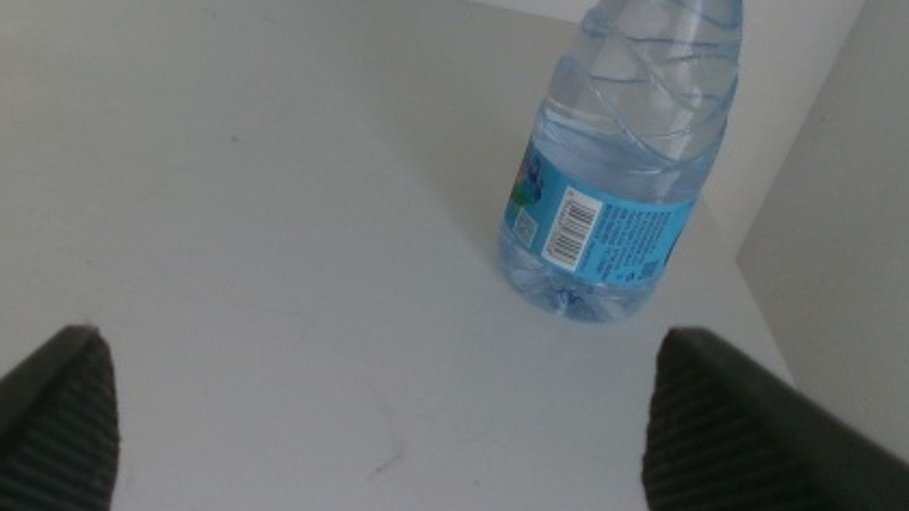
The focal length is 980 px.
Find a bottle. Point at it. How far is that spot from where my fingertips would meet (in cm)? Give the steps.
Where the fingertips would meet: pixel (391, 389), depth ≈ 11.9 cm
Bottle: pixel (643, 85), depth ≈ 34.3 cm
Ahead = object depth - fingertip depth = 34.3 - 11.9 = 22.4 cm
Right of the fingertips ≈ 10.1 cm
Down from the fingertips ≈ -4.7 cm
Total distance = √(ahead² + right² + down²) = √(22.4² + 10.1² + (-4.7)²) = 25.0 cm
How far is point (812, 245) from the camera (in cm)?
66.1
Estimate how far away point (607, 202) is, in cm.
35.7
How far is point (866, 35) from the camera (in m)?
0.633
